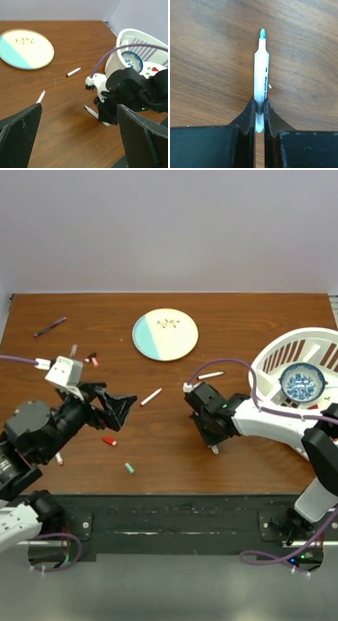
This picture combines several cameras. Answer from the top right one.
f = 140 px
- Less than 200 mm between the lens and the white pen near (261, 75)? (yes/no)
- Yes
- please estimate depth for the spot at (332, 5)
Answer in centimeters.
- 11.1 cm
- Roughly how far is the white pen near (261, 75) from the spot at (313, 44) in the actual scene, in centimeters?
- 5.7 cm
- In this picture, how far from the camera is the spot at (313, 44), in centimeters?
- 12.6 cm
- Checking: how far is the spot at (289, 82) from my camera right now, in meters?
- 0.145 m
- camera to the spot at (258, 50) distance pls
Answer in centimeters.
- 12.2 cm
